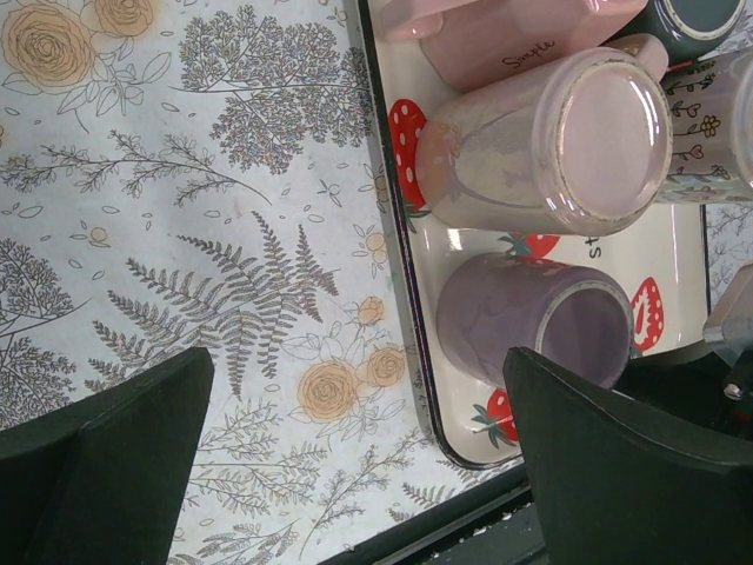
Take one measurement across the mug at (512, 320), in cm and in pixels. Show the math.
Physical size ~ 11.5 cm
Edge pixels: (436, 320), (632, 322)
Size in the image = sqrt((632 - 436)**2 + (322 - 320)**2) = 196 px
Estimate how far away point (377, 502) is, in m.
0.345
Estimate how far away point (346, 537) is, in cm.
34.0
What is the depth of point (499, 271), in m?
0.313
